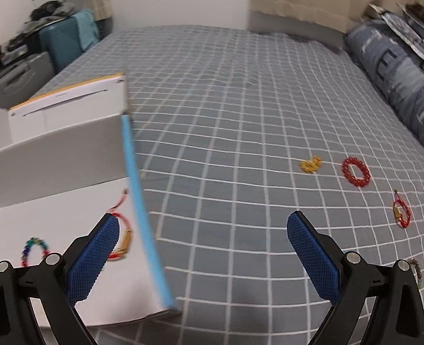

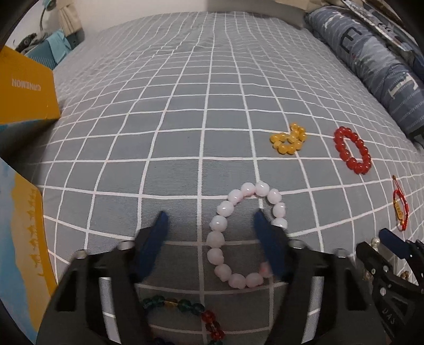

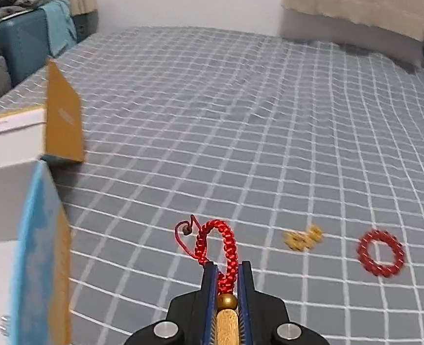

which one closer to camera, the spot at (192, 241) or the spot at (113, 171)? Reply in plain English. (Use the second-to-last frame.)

The spot at (192, 241) is closer.

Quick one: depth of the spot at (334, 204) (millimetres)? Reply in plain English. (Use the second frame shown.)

123 millimetres, roughly.

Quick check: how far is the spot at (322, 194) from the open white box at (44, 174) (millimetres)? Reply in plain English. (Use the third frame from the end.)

Roughly 456 millimetres in a straight line.

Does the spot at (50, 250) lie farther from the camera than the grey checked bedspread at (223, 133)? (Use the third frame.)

No

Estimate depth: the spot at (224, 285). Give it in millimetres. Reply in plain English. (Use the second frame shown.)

It's roughly 95 millimetres from the lens.

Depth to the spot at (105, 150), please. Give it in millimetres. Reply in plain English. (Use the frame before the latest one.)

151 millimetres or so.

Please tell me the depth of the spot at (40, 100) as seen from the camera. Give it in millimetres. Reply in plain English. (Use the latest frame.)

Its depth is about 773 millimetres.

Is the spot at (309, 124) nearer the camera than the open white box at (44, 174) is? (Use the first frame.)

No

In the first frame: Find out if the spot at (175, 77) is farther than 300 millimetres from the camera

Yes

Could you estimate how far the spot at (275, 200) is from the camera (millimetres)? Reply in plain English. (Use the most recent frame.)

The depth is 436 millimetres.

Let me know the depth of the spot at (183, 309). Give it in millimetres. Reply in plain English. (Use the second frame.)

It's 84 millimetres away.

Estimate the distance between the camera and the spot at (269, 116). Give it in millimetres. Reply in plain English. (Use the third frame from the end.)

It's roughly 485 millimetres from the lens.

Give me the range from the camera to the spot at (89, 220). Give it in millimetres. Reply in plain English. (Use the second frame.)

111 millimetres or so.

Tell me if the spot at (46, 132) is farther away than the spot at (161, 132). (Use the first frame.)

No

